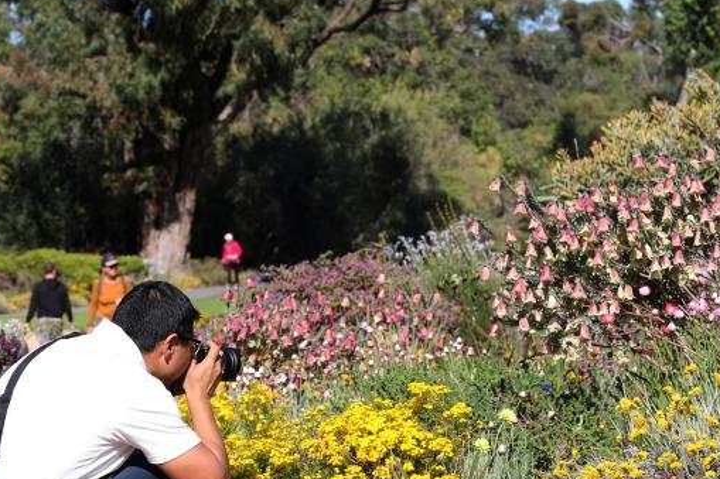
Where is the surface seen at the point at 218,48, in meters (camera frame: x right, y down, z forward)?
(-3.38, -4.57, 35.14)

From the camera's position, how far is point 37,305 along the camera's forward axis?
1713 centimetres

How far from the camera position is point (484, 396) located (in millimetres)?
6980

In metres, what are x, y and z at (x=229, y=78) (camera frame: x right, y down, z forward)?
(-3.04, -3.77, 34.36)

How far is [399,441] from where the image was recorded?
5.57m

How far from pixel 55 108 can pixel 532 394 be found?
103 feet

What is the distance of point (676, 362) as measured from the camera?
7.40 m

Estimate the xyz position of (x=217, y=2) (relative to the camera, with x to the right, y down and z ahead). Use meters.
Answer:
(-3.22, -5.37, 33.20)

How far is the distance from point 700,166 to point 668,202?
312 mm

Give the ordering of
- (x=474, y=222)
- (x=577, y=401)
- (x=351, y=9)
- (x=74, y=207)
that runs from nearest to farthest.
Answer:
1. (x=577, y=401)
2. (x=474, y=222)
3. (x=351, y=9)
4. (x=74, y=207)

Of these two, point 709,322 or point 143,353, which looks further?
point 709,322

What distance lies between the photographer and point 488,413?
266 inches

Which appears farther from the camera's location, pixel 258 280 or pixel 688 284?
pixel 258 280

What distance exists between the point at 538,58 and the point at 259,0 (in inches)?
1851

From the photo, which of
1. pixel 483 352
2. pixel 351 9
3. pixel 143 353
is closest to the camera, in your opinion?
pixel 143 353

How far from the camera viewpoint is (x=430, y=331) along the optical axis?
10.2 meters

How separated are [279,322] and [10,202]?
3398 cm

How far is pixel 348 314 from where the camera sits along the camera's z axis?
1119 centimetres

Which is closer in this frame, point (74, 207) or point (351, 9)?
point (351, 9)

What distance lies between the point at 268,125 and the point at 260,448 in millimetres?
41643

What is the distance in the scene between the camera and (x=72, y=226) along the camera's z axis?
43.7m

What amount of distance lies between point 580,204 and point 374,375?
1525mm

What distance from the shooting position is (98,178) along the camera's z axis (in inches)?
1725
